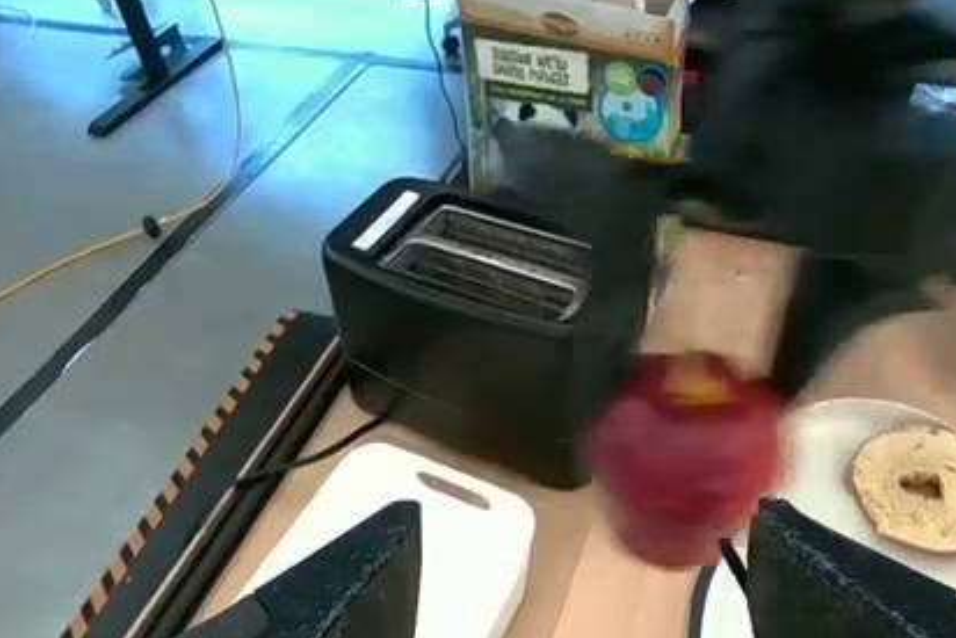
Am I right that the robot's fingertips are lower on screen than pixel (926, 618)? no
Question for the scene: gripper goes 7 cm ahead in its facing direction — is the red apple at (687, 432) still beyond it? yes
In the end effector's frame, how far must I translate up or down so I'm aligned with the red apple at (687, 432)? down: 4.7 cm
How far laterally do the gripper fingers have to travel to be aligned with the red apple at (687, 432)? right: 5.4 cm
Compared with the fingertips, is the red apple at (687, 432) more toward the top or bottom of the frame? top
